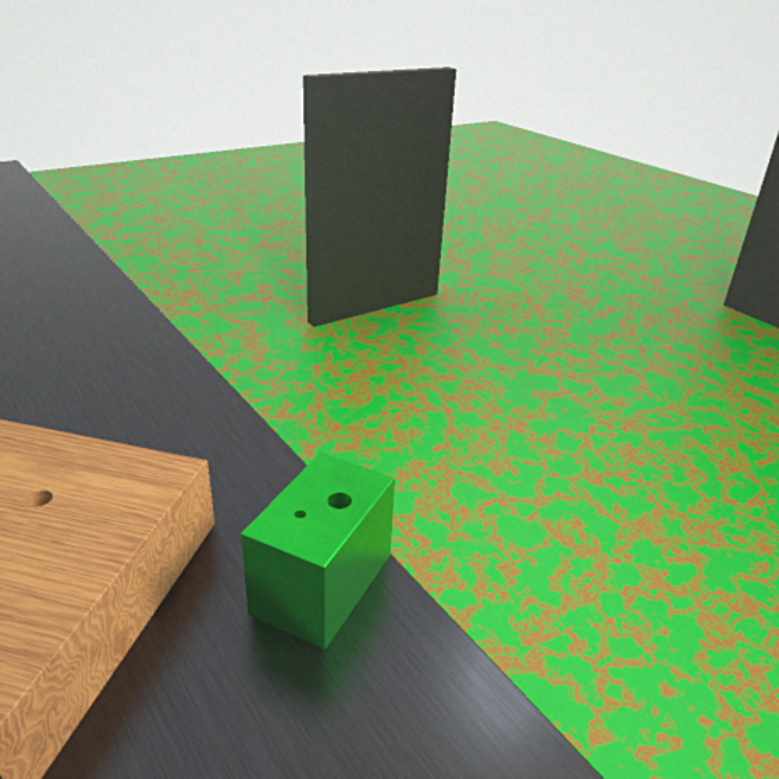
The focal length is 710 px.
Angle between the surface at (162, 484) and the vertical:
90 degrees
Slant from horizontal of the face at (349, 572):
90 degrees
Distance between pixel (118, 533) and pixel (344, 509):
10.7 centimetres
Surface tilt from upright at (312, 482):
90 degrees
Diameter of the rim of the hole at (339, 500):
1.2 centimetres
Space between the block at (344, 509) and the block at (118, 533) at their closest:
4.5 centimetres
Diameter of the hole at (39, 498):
1.3 centimetres
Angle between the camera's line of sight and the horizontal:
32 degrees
